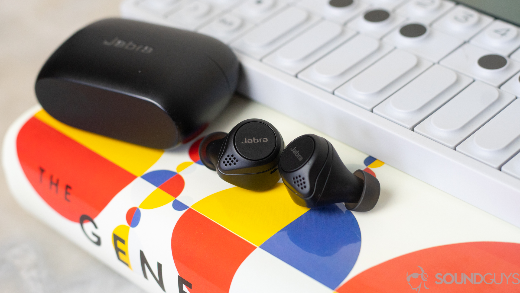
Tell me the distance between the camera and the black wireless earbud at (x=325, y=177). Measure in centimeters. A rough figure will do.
I'd estimate 16 cm.
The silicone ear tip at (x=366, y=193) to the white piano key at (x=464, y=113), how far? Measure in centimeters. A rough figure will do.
approx 3 cm
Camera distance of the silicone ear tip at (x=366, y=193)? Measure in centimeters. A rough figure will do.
Roughly 16 cm.
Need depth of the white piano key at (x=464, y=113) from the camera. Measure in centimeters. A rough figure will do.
Approximately 17 cm.
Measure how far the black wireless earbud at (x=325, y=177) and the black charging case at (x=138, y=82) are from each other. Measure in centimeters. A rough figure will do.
About 5 cm apart.
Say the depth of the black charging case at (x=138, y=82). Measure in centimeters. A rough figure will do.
I'd say 18 cm.
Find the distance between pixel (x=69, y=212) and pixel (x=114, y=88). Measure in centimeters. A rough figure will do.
4 cm or so.
